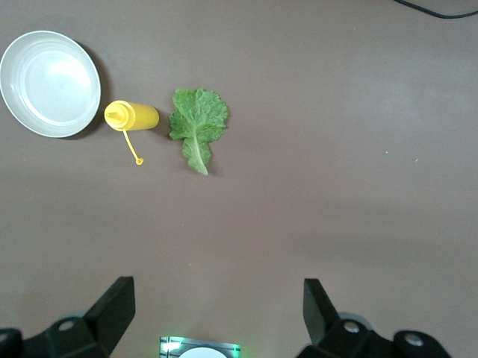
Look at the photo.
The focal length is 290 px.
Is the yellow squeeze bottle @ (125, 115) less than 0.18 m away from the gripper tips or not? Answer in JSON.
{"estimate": false}
